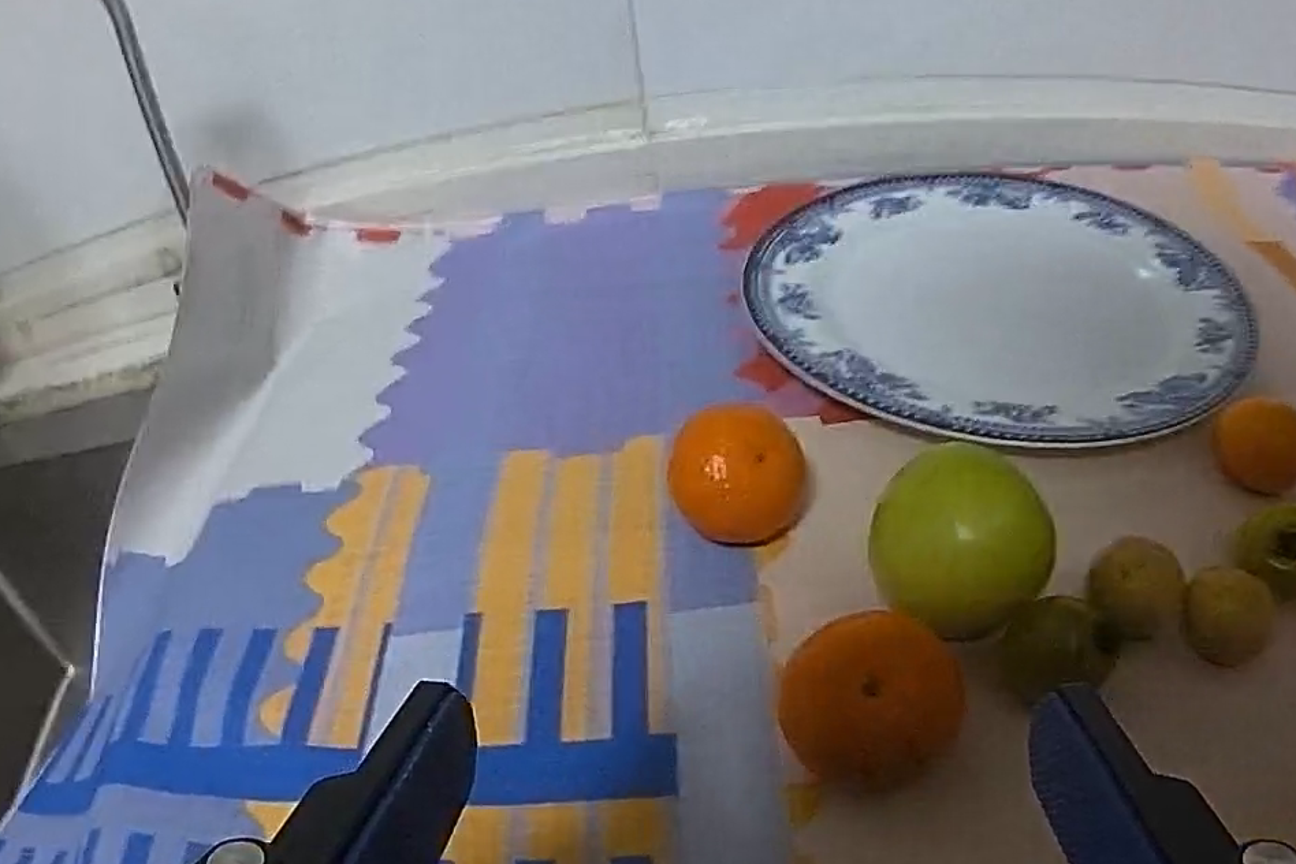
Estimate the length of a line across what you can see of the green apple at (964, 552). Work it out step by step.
True span ≈ 4.6 cm
Edges: (895, 472), (1019, 615)
Span in pixels = √((1019 - 895)² + (615 - 472)²) = 189 px
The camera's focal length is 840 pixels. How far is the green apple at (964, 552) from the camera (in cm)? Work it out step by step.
Depth = focal length × true span / span in pixels = 840 × 4.6 / 189 = 20.4 cm
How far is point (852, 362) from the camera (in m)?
0.296
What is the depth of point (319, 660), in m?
0.223
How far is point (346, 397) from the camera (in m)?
0.329
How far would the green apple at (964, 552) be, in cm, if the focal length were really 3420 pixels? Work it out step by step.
Depth = focal length × true span / span in pixels = 3420 × 4.6 / 189 = 83.2 cm
